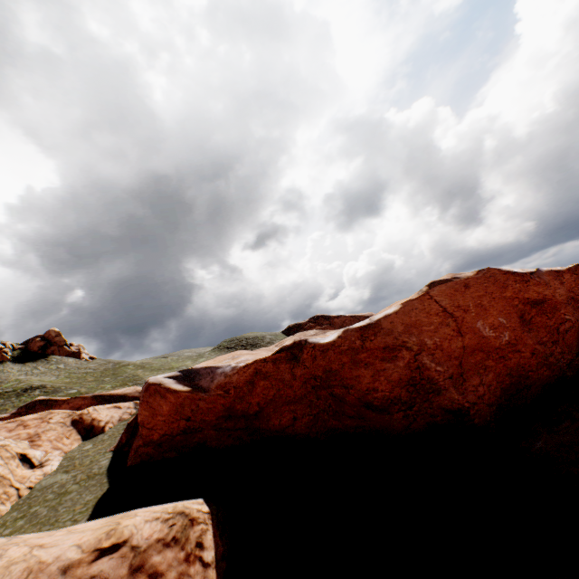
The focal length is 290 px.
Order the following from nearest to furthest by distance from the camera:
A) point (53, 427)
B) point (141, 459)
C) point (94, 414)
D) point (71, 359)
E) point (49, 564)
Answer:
point (49, 564)
point (141, 459)
point (53, 427)
point (94, 414)
point (71, 359)

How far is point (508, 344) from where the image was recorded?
55.0ft

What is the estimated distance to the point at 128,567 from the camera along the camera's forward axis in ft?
30.9

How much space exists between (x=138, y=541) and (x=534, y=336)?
22382mm

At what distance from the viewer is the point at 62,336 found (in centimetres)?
6562

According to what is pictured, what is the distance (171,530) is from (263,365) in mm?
8604

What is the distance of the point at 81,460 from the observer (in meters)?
21.7

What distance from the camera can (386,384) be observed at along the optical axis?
16.1 metres

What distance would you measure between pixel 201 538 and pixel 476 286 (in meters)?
18.5

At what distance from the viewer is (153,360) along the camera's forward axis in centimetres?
6359

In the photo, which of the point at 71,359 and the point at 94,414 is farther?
the point at 71,359

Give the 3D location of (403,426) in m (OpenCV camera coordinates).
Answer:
(6.73, 8.06, 17.03)

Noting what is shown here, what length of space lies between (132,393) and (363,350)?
30.7 metres

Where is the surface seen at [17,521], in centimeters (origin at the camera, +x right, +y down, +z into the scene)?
(-1454, 1241, 1548)

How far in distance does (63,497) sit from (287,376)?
14896 millimetres

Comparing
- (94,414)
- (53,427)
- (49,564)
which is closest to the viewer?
(49,564)

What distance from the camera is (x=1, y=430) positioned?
24297mm

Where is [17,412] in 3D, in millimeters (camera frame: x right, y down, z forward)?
(-29536, 13417, 31453)

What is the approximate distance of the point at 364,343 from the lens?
52.3 ft

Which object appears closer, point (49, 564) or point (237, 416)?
point (49, 564)

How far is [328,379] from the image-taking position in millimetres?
17250

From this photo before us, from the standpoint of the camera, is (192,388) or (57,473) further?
(57,473)

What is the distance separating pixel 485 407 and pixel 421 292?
7.38 metres
